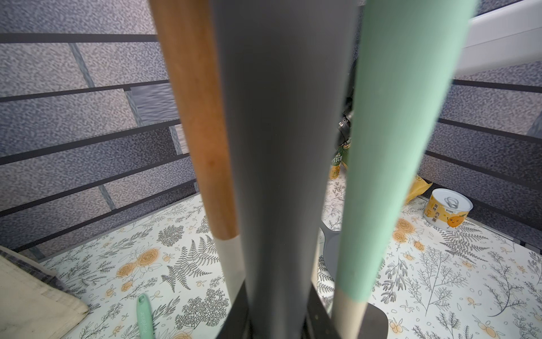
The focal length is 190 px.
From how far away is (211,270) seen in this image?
1.251ft

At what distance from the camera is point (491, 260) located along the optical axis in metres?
0.39

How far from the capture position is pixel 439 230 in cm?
45.1

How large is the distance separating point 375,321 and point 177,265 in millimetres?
368

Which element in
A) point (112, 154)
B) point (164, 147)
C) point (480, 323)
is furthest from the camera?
point (164, 147)

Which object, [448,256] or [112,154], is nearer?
[448,256]

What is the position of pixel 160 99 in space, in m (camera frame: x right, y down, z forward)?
(-0.278, -0.160, 0.467)

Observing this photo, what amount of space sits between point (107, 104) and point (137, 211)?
0.27 metres

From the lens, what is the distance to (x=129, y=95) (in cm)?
42.6

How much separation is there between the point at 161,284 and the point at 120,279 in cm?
8.6

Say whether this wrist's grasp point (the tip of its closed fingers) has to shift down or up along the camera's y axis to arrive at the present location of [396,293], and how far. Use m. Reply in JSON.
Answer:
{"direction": "down", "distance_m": 0.159}

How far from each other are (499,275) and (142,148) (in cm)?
80.9

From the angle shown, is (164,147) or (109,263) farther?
(164,147)

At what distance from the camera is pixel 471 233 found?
44.3 centimetres

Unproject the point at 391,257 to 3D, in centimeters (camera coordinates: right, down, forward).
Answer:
(24.8, 17.5, 39.9)

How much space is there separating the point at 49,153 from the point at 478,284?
2.822ft

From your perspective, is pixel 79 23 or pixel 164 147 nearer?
pixel 79 23

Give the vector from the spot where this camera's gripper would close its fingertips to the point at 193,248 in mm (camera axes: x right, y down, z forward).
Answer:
(-180, 117, 329)

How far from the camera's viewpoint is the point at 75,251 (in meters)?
0.42

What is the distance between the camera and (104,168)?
0.45 meters

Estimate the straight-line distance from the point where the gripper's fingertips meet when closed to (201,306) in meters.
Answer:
0.32

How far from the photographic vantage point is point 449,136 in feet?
1.70

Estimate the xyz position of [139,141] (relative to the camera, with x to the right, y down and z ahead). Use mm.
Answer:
(-334, -63, 471)

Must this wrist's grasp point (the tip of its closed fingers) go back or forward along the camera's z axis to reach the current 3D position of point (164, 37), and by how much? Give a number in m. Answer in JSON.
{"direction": "back", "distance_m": 0.046}

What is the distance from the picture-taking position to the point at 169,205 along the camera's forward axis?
557 mm

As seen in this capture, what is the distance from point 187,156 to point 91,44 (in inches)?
11.43

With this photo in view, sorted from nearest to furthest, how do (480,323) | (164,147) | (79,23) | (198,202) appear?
(480,323)
(79,23)
(164,147)
(198,202)
